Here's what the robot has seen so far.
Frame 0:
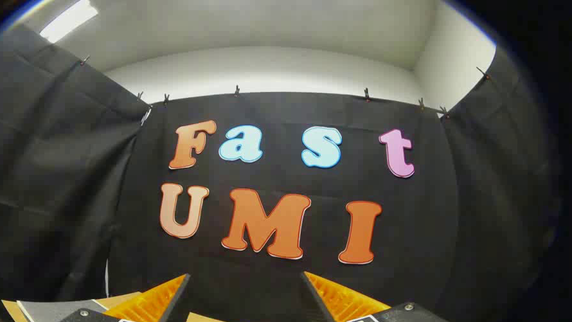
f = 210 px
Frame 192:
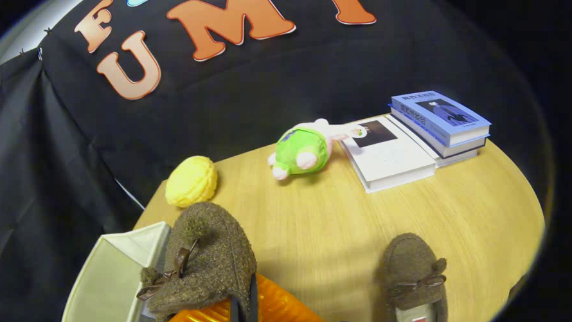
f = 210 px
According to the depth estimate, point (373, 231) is 12.2 inches from the camera.
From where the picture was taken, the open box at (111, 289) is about 7.8 inches away.
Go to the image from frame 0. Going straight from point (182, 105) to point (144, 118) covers 12.5 inches.
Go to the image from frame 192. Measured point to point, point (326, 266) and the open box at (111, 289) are 14.8 inches apart.
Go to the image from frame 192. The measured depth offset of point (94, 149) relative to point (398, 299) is 22.6 inches.
